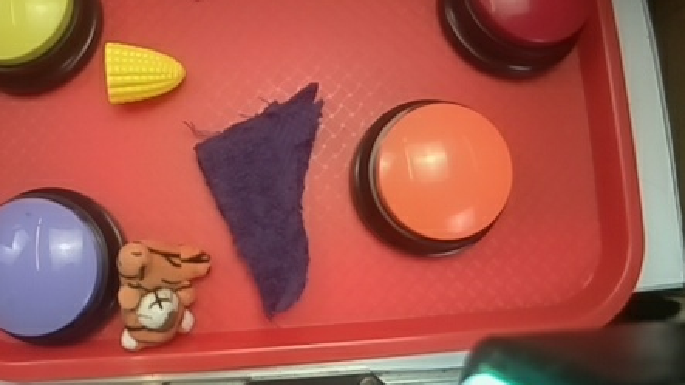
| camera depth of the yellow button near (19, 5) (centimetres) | 25.8 |
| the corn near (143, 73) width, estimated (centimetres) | 2.7 |
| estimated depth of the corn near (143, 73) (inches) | 10.5 |
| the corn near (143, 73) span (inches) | 1.6 |
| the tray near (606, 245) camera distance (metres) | 0.293 |
